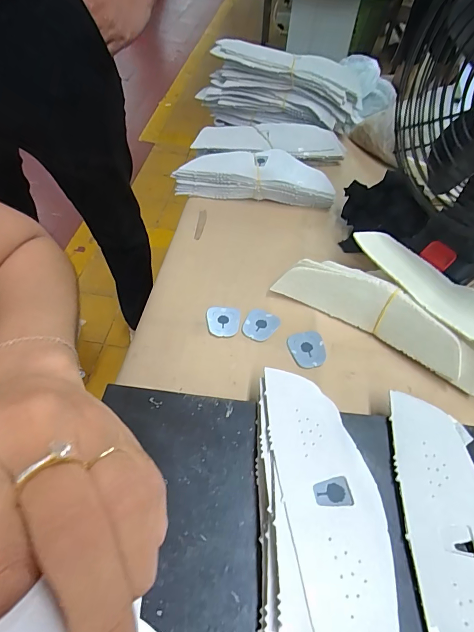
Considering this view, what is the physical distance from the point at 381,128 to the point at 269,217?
242 mm

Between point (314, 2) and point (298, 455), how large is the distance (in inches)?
89.00

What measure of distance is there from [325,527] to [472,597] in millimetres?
100

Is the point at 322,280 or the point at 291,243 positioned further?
the point at 291,243

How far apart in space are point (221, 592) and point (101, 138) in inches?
27.63

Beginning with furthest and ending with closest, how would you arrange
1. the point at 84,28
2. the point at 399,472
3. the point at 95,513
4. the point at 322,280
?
the point at 84,28 > the point at 322,280 > the point at 399,472 > the point at 95,513

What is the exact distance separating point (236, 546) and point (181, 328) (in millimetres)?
196

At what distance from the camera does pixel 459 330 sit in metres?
0.318

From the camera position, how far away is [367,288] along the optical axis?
13.98 inches

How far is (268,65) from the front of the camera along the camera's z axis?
0.521 metres

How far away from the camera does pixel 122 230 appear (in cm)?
84.8

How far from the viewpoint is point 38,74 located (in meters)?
0.567

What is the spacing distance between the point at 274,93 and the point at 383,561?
0.581 meters

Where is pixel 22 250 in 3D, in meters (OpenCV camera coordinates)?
(-0.166, -0.051, 0.287)

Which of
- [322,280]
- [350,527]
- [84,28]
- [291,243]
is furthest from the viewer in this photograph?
[84,28]

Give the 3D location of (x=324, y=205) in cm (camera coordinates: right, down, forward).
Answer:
(11.6, -14.6, 48.8)

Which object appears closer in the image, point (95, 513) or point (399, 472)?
point (95, 513)

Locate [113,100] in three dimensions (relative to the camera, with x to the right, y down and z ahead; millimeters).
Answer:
(-209, -364, 625)

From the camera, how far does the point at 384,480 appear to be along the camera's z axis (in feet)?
0.875

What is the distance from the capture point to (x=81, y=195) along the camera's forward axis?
2.494 feet

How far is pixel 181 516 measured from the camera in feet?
0.824

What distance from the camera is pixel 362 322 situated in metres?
0.374

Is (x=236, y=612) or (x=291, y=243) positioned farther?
(x=291, y=243)
